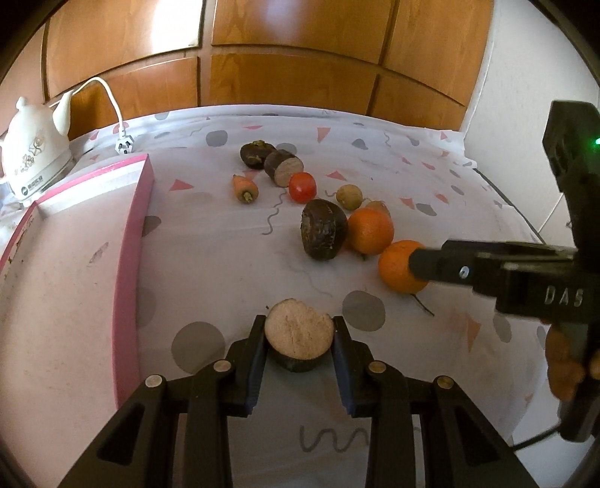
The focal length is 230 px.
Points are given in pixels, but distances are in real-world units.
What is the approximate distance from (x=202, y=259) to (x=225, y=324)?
5.3 centimetres

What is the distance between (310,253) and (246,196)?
7.9 cm

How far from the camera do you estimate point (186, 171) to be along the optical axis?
22.1 centimetres

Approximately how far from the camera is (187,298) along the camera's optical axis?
0.127 metres

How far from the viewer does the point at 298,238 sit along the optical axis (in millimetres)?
177

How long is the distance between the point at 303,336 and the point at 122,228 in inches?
6.74

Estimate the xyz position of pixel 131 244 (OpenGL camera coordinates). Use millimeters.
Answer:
(-109, 11, -123)

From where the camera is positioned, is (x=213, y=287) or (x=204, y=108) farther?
(x=204, y=108)

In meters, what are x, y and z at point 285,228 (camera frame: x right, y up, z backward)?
(-0.009, 0.027, -0.184)

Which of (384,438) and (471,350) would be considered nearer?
(384,438)

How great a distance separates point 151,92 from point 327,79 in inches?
14.21

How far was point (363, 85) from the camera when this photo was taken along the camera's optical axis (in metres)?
0.397

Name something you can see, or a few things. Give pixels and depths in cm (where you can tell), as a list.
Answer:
- white tablecloth [375,158]: 32.6 cm
- white power cord [109,94]
- wood-panelled wall [285,49]
- plain white wall [525,94]
- white ceramic kettle [36,150]

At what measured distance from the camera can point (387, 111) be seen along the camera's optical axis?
0.458 metres

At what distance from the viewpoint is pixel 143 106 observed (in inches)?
11.75

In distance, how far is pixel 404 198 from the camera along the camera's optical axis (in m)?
0.256

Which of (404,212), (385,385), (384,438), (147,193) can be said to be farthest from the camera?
(404,212)

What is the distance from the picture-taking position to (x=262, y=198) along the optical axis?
20.8 centimetres
